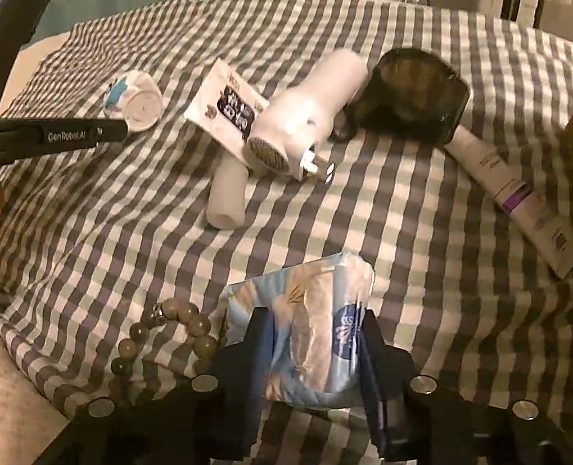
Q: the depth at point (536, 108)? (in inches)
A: Roughly 8.1 inches from the viewpoint.
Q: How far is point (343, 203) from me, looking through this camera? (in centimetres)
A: 19.2 centimetres, roughly.
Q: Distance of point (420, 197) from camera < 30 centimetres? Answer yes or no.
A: Yes
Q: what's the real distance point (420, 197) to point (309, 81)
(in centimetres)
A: It's about 10.1 centimetres.
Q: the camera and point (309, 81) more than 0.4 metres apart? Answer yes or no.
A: No
